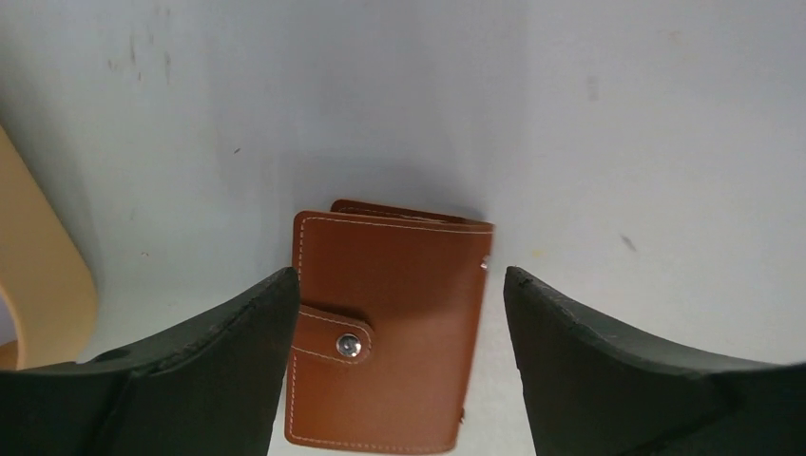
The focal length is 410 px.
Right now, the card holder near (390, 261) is 0.017 meters from the gripper tips.
